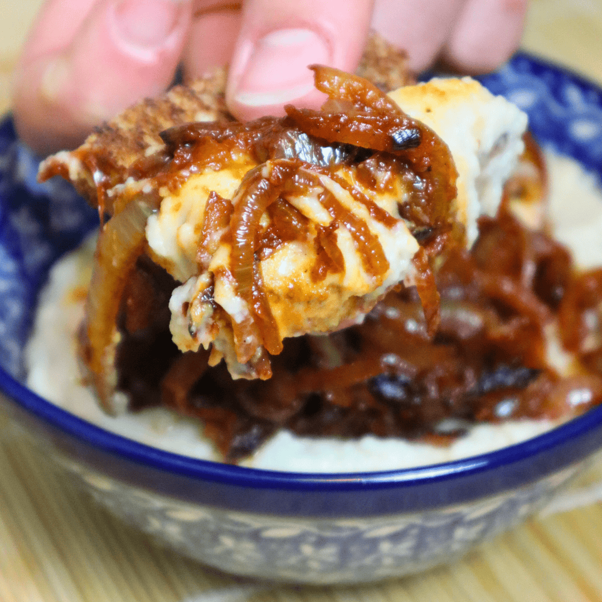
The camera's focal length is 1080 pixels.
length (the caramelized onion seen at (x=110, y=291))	34 millimeters
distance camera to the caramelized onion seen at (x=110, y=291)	177 millimeters
